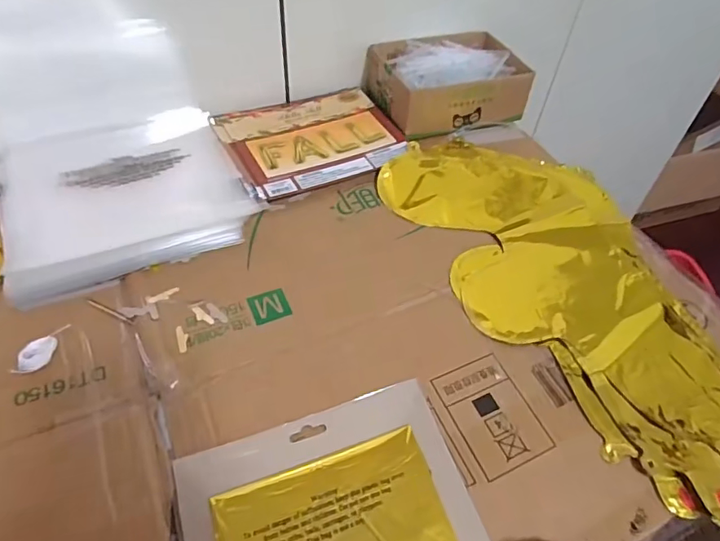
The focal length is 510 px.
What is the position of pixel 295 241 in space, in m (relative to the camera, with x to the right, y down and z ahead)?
(-0.066, -0.031, 0.531)

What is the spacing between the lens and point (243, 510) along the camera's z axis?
1.185 ft

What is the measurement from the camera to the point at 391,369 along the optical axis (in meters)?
0.44

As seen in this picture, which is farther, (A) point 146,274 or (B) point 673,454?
(A) point 146,274

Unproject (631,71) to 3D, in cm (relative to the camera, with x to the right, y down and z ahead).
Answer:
(68.0, -49.8, 123.8)

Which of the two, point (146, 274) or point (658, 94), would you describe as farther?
point (658, 94)

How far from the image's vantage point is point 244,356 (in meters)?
0.44

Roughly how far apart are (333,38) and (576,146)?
3.290 feet

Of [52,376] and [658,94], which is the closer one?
[52,376]

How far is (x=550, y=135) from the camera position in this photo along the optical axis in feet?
4.95

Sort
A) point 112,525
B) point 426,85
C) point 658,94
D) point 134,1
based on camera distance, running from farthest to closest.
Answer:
point 658,94, point 426,85, point 134,1, point 112,525

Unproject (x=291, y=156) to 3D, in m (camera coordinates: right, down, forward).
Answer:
(-0.081, -0.136, 0.609)

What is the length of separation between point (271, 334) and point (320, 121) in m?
0.32

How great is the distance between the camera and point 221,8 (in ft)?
2.01

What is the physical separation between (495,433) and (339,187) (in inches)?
12.41

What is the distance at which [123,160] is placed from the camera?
1.887 feet

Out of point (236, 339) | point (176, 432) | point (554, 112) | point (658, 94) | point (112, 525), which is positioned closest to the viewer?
point (112, 525)

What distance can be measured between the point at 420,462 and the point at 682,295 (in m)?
0.34

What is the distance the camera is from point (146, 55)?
61.3cm

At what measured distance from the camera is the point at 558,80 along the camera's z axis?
54.60 inches

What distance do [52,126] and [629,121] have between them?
1312 millimetres

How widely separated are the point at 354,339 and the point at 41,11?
47.6 centimetres

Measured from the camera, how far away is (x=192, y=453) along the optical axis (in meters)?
0.39
